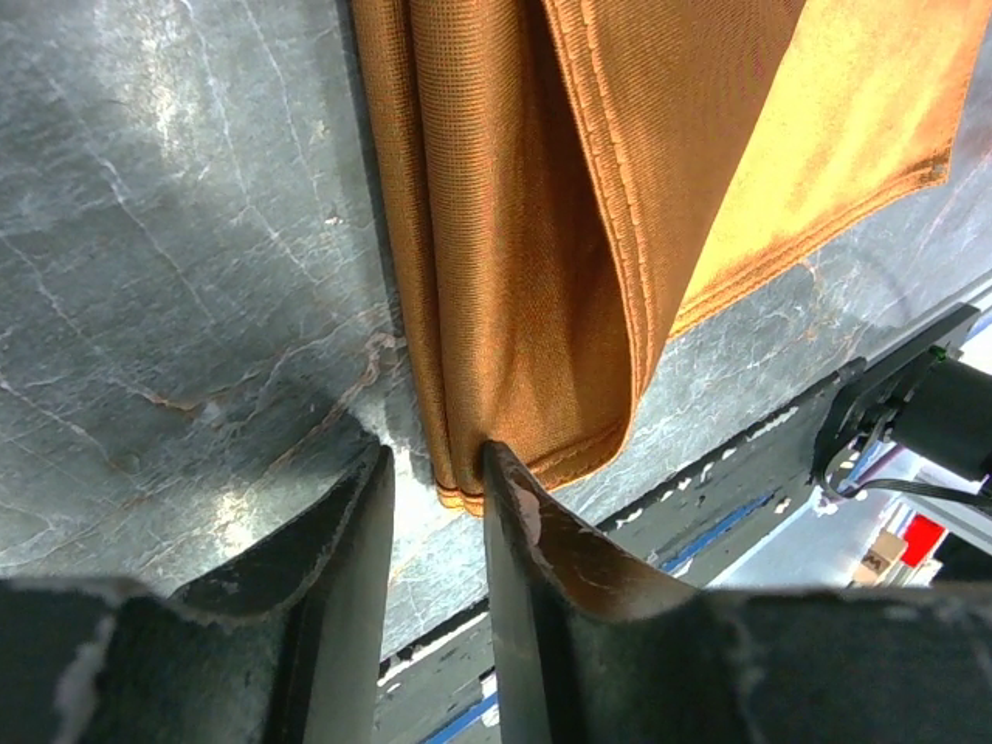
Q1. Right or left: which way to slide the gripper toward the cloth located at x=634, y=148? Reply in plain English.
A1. Right, as far as I can tell.

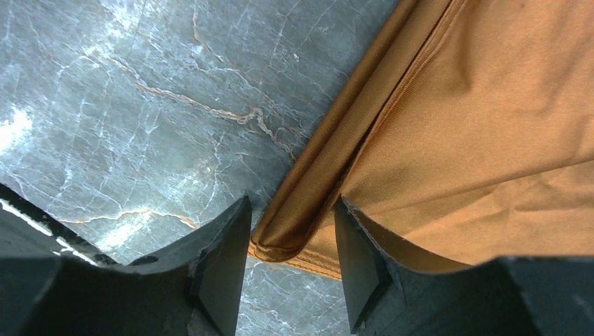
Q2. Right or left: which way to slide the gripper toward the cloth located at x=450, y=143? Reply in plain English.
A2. Right, as far as I can tell.

